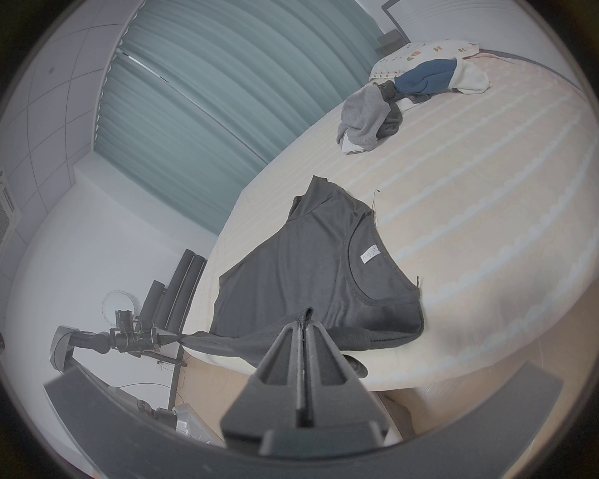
[INFO] real distance the spot at (174, 183) to the spot at (159, 166): 302 millimeters.
[INFO] which nearer the spot at (313, 104) vs the spot at (371, 315): The spot at (371, 315).
[INFO] distance from the spot at (371, 315) to the spot at (313, 104): 1589 millimeters.
